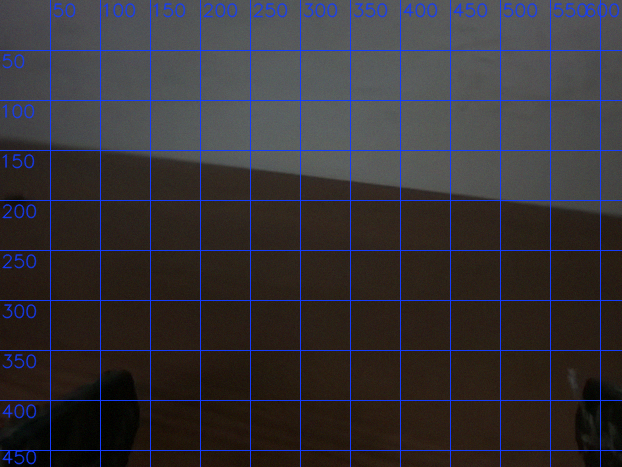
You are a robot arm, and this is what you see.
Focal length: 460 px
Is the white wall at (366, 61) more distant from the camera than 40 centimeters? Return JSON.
{"result": true}
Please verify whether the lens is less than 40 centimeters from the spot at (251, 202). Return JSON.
{"result": false}
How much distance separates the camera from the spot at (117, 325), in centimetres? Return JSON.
{"result_cm": 38.1}
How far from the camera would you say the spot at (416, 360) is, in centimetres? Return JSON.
{"result_cm": 34.0}
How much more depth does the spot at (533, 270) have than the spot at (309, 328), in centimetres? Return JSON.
{"result_cm": 7.0}
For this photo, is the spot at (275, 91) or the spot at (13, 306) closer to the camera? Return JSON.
{"result": "spot at (13, 306)"}
